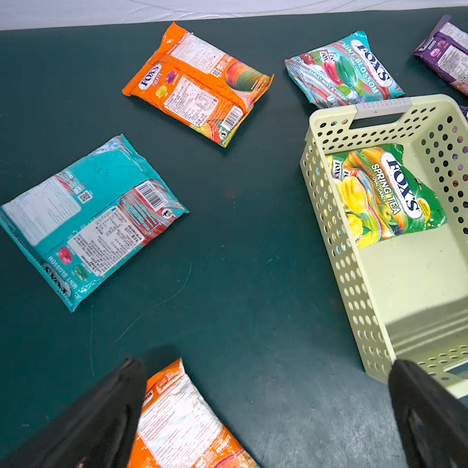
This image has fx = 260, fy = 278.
**Question:** Does the TCP fall short of the orange packet at (181, 418) after 5.1 centimetres along its heading? Reply YES or NO.
**Answer:** YES

**Question:** What is the lateral distance, with direction, from the gripper tips to the orange packet at (181, 418)?
**Answer:** left 7.9 centimetres

**Question:** In the gripper's own coordinates, how far up or down is the orange packet at (181, 418) from its approach axis?
**Answer:** down 16.8 centimetres

